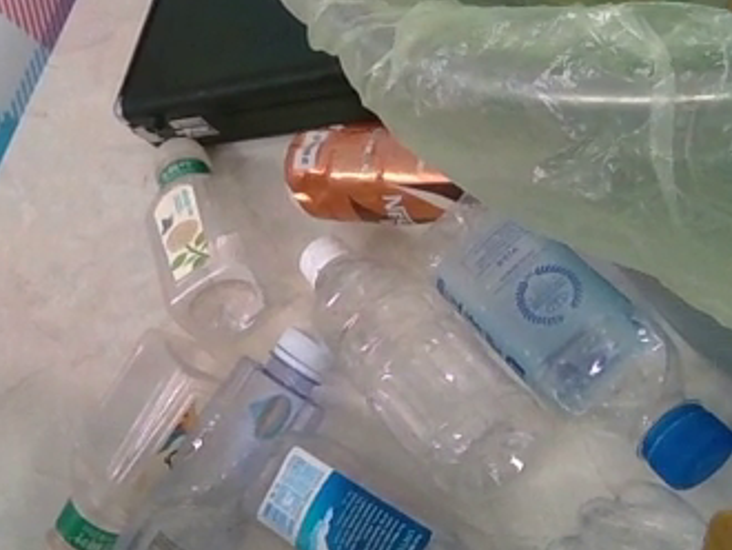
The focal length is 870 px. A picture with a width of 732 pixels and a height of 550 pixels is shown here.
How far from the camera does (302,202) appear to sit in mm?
506

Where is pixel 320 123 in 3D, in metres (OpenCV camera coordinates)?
(-0.031, -0.099, 0.566)

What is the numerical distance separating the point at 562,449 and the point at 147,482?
22.6 cm

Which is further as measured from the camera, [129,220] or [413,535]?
[129,220]

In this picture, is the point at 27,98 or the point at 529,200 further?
the point at 27,98

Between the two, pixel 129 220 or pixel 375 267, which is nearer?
pixel 375 267

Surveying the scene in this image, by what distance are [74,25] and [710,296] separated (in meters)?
0.800

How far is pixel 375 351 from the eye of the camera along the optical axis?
42.8 centimetres

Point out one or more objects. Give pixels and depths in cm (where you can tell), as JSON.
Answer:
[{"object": "bin", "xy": [613, 149], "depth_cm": 14.3}, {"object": "clear blue-labelled bottle", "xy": [369, 533]}]

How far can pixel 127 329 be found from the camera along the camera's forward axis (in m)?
0.605

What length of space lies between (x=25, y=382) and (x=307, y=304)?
10.10 inches

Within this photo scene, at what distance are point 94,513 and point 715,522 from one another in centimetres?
45.8

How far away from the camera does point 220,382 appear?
498 mm

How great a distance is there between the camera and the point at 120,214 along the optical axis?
665 mm

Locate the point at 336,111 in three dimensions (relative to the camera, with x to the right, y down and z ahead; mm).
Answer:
(-20, -103, 551)

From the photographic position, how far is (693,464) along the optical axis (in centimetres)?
36.0

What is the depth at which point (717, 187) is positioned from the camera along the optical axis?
0.137 metres

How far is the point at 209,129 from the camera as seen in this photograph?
604 mm
